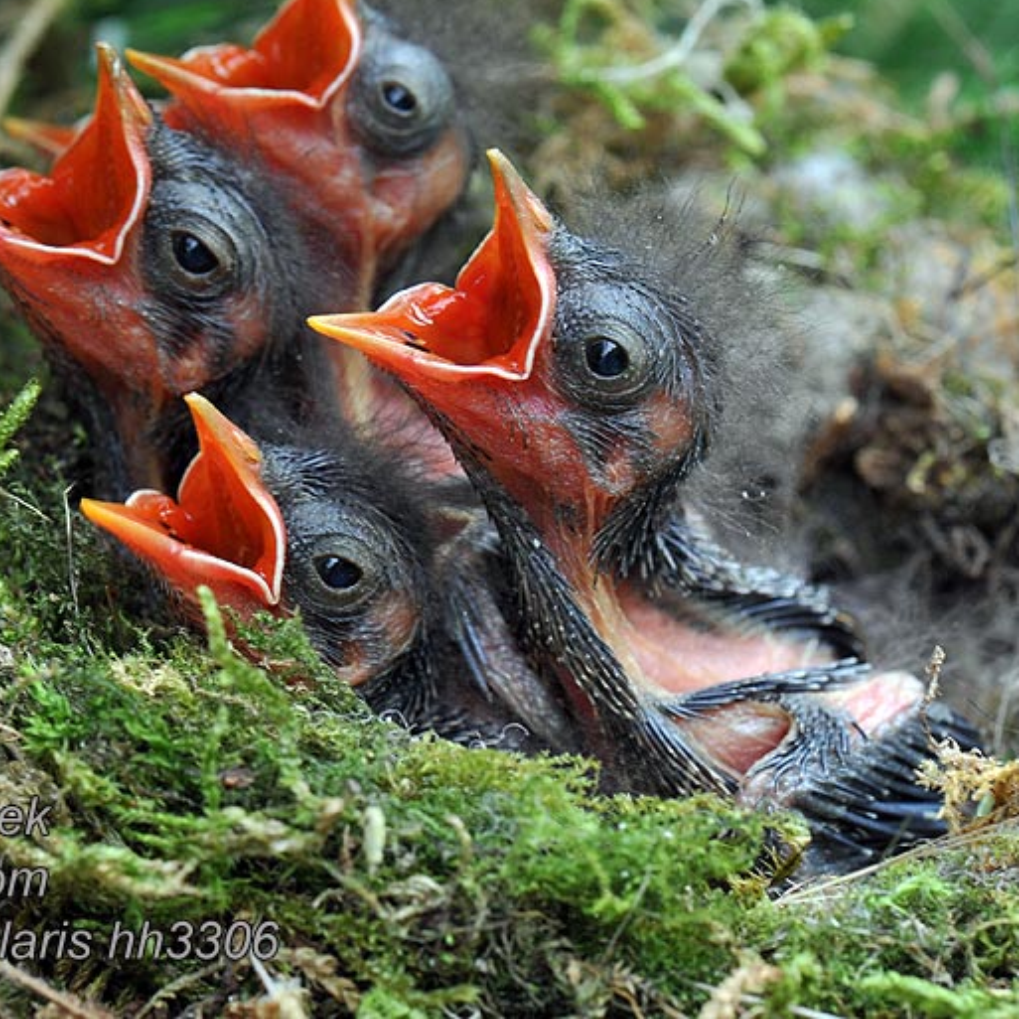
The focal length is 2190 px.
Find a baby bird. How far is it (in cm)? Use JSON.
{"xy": [622, 545], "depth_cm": 14.0}
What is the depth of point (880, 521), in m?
0.174
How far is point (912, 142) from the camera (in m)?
0.192
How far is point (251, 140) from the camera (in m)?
0.145
